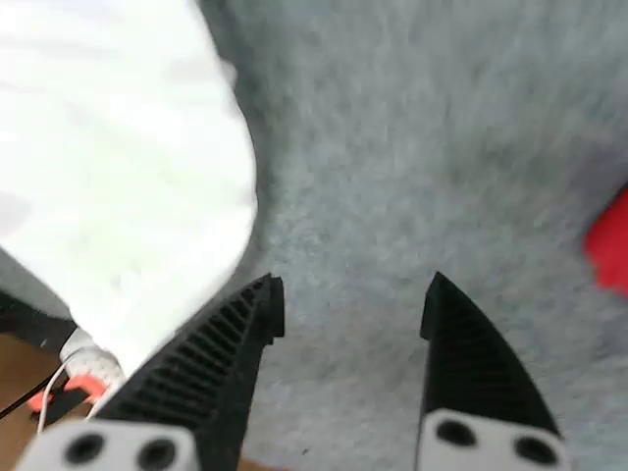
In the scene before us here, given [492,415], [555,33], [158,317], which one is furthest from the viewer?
[158,317]

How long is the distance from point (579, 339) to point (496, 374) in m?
0.144

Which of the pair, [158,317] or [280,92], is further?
[158,317]

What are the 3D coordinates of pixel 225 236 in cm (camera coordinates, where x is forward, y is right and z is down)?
(20.5, -3.8, 0.3)

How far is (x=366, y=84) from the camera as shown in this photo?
0.152 metres

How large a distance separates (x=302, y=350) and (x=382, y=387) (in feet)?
0.165

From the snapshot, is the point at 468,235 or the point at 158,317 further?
the point at 158,317

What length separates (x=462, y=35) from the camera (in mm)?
139

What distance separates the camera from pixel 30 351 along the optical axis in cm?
28.7

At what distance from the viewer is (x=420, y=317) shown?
21.4 centimetres

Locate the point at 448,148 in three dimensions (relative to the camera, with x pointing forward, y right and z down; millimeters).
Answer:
(161, 51, -29)

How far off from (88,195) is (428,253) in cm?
15.4

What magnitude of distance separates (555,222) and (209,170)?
13.8cm

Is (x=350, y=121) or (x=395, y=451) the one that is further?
(x=395, y=451)

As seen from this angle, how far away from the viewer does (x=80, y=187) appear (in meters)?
0.202

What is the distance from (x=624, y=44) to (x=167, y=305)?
223 mm

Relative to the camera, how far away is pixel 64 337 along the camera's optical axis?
0.270 m

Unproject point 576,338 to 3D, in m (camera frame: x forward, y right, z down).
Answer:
(0.205, 0.122, 0.049)

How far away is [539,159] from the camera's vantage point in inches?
6.22

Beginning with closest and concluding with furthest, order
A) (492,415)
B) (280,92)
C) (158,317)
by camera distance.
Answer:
(492,415) → (280,92) → (158,317)

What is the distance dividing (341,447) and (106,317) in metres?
0.173

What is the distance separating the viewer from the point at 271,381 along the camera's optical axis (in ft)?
0.874

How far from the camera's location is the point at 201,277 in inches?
8.75
